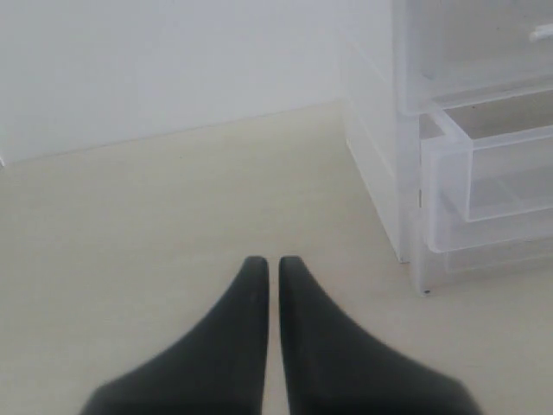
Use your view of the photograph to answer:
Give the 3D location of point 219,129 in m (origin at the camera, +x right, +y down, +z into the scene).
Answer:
(-0.082, -0.089, 0.637)

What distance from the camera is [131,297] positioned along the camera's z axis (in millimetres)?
368

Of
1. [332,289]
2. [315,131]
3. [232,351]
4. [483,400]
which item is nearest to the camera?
[232,351]

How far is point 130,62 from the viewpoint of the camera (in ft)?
1.910

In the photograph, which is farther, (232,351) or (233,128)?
(233,128)

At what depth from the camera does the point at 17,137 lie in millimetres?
623

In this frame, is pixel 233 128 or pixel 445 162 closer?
pixel 445 162

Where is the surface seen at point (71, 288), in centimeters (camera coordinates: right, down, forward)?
(-18.5, 9.1, 39.1)

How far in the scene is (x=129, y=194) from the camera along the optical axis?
51.5cm

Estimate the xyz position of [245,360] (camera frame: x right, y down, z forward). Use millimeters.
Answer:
(-4, 26, 64)

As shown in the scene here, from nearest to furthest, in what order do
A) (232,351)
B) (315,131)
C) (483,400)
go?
(232,351) < (483,400) < (315,131)

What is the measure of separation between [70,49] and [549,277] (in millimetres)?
589

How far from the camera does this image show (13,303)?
386 mm

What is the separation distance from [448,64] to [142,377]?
0.845 ft

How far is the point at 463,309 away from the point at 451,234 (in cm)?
5.7

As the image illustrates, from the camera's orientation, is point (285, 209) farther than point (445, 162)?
Yes

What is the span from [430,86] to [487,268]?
156 mm

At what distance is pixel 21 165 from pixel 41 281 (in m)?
0.300

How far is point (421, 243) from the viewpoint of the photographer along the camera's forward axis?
32.2 centimetres

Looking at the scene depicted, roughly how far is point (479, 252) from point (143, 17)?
47.9 cm

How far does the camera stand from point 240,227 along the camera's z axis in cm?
42.6

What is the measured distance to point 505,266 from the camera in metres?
0.330

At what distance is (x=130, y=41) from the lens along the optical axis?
56.9 centimetres
